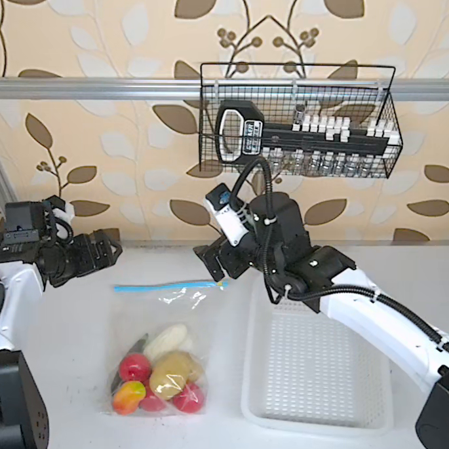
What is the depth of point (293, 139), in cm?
84.8
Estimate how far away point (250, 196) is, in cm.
115.1
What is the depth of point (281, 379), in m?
0.984
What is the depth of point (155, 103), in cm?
97.2
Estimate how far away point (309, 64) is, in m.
0.911
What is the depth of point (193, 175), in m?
1.107
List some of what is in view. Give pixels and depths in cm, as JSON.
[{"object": "black white tool in basket", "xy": [242, 134], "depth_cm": 84.9}]
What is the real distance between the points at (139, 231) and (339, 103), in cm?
56.8
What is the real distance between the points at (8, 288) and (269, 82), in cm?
62.2
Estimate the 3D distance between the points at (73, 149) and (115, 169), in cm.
9.9
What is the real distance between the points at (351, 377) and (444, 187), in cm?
51.1
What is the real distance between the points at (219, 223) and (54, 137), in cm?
51.1
